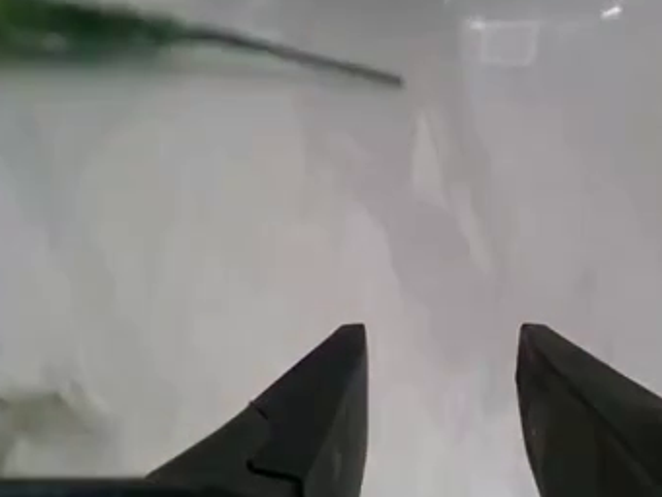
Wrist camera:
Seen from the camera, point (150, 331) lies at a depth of 10.6 inches.
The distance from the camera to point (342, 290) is 11.0 inches.
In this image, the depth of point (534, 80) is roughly 14.7 inches.
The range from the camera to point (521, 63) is 15.2 inches.
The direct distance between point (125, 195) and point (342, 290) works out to 4.8 inches.
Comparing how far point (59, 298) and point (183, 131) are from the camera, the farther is point (183, 131).
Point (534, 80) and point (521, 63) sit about 0.8 inches from each other.
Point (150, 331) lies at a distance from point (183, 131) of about 5.1 inches.
